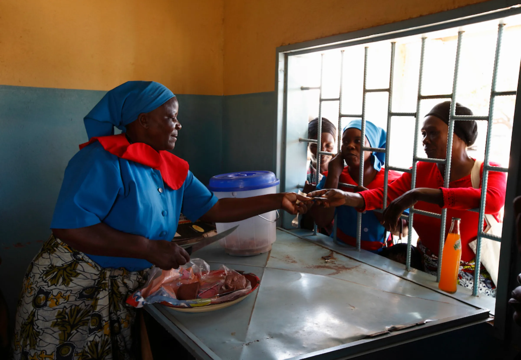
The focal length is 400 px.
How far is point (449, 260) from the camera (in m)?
1.793
